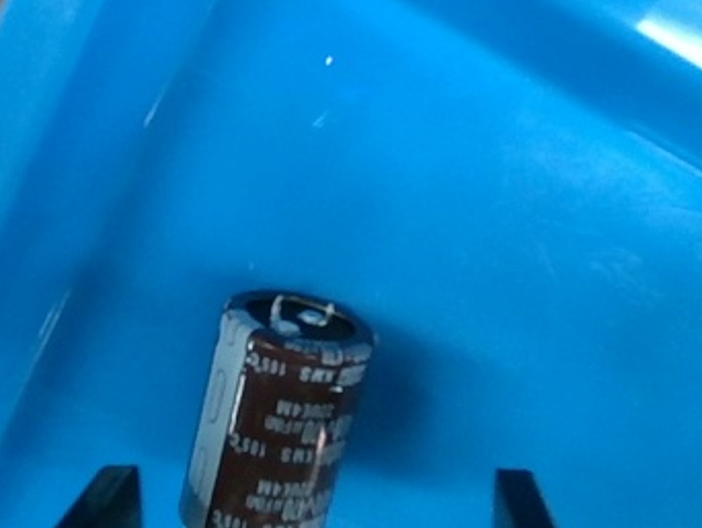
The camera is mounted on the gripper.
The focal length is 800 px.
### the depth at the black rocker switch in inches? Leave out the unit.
not found

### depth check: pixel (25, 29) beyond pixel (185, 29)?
nope

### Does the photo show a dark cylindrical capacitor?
yep

